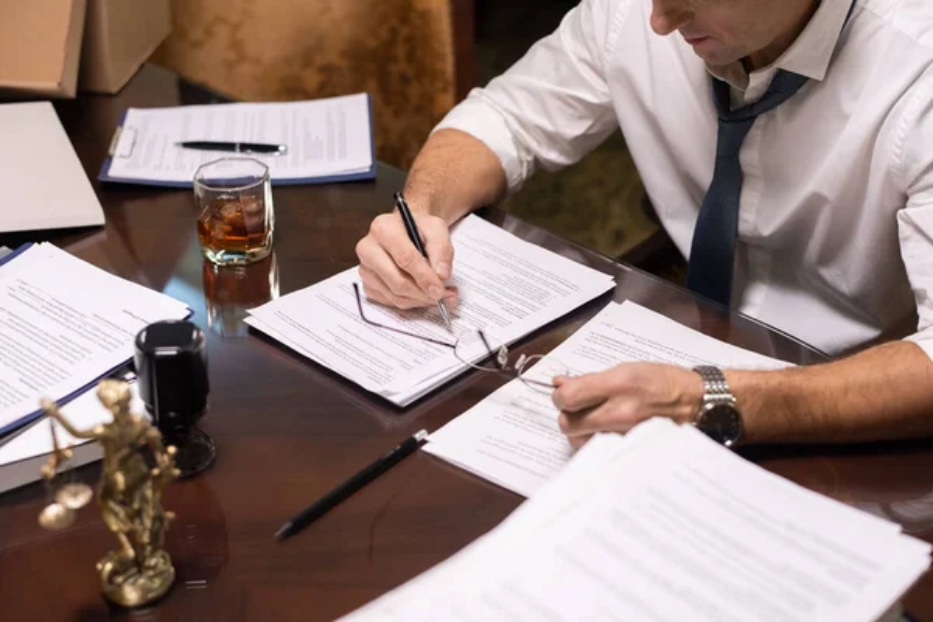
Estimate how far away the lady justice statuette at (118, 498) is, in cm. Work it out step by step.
Edge pixels: (120, 380), (114, 604)
True size: about 16.5 cm
Size in pixels = sqrt((120 - 114)^2 + (604 - 380)^2) = 224 px
Focal length: about 1080 px
Depth = focal length * true size / size in pixels = 1080 * 16.5 / 224 = 79.6 cm
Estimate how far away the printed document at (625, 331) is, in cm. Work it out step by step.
Edge pixels: (425, 450), (786, 363)
True size: about 36.5 cm
Size in pixels = sqrt((786 - 425)^2 + (450 - 363)^2) = 371 px
Depth = focal length * true size / size in pixels = 1080 * 36.5 / 371 = 106.3 cm
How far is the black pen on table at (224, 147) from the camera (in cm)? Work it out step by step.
Edge pixels: (176, 145), (286, 149)
True size: about 16.0 cm
Size in pixels = sqrt((286 - 176)^2 + (149 - 145)^2) = 110 px
Depth = focal length * true size / size in pixels = 1080 * 16.0 / 110 = 157.1 cm
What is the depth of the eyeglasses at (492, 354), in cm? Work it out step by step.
Edge pixels: (355, 300), (553, 384)
True size: about 22.3 cm
Size in pixels = sqrt((553 - 355)^2 + (384 - 300)^2) = 215 px
Depth = focal length * true size / size in pixels = 1080 * 22.3 / 215 = 112.0 cm
